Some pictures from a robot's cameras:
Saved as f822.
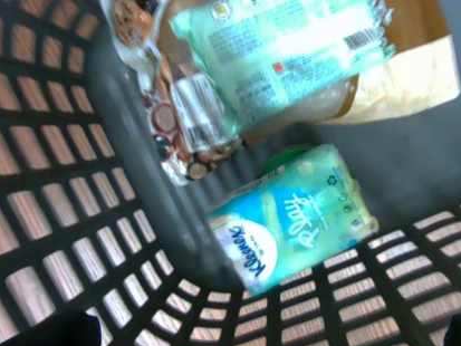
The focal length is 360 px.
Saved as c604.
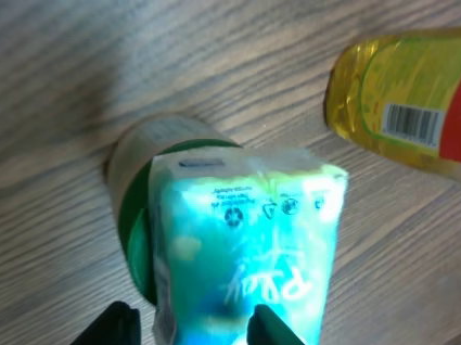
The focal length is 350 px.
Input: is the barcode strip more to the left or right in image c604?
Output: right
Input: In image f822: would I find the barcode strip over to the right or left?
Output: right
